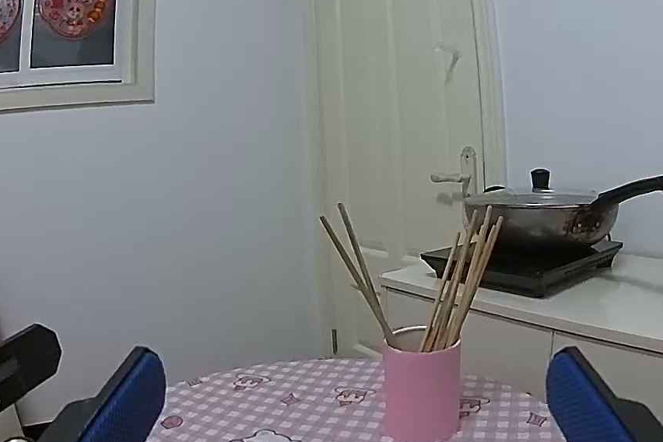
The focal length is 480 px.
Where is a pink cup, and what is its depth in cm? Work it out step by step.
Position in the image: (419, 382)
Opposite edges: (383, 385), (461, 385)
Size in the image = 461 - 383 = 78 px
True size ~ 8.0 cm
Depth = focal length * true size / size in the image = 480 * 8.0 / 78 = 49.2 cm
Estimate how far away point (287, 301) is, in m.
2.03
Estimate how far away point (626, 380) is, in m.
0.53
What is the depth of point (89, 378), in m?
1.55
